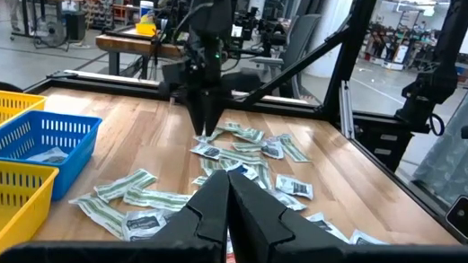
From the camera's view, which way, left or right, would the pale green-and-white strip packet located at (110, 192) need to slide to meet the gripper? right
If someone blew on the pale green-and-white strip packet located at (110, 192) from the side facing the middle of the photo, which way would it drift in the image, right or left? left
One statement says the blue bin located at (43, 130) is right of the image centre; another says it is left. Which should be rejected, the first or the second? the first
